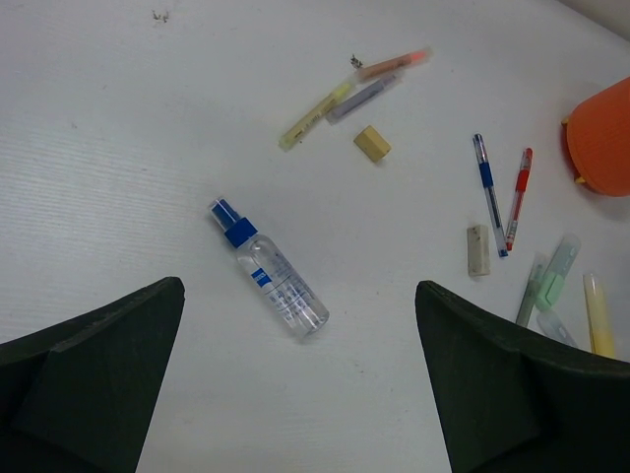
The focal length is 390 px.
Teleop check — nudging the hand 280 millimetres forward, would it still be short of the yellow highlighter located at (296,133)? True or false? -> false
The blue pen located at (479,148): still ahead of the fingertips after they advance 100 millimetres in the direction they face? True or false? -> true
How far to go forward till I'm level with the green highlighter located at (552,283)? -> 166 millimetres
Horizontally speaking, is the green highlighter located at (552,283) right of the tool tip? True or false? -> true
